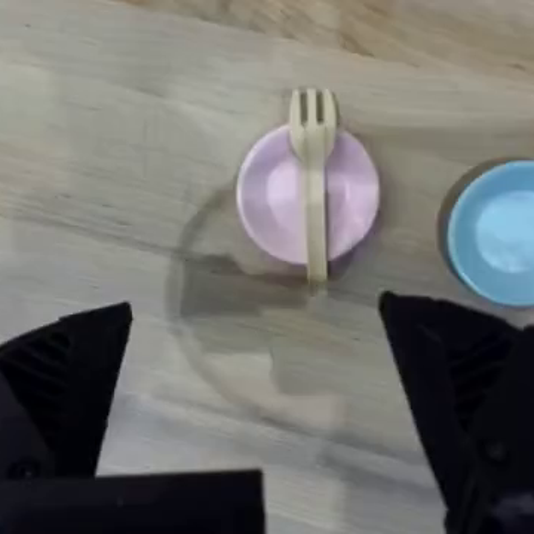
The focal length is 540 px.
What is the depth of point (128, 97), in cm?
31.4
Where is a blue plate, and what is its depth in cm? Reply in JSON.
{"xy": [522, 232], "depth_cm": 29.8}
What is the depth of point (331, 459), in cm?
33.4
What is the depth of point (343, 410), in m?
0.329
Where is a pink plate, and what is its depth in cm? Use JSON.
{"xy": [281, 193], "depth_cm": 30.8}
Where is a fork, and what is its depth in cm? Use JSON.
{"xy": [312, 177], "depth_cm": 30.3}
